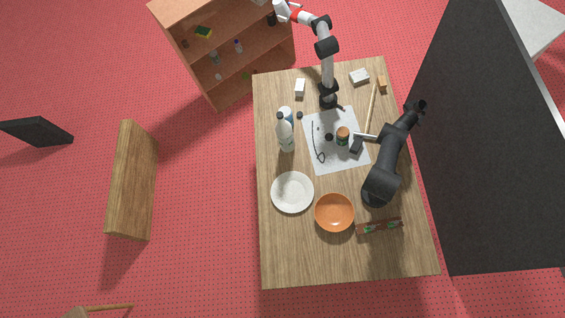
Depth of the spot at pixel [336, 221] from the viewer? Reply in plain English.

The estimated depth of the spot at pixel [336, 221] from the camera is 134 cm.

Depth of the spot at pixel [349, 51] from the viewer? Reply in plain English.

The estimated depth of the spot at pixel [349, 51] from the camera is 246 cm.

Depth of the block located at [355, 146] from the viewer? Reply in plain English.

The estimated depth of the block located at [355, 146] from the camera is 143 cm.

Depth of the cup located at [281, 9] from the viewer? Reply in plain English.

The estimated depth of the cup located at [281, 9] from the camera is 161 cm.

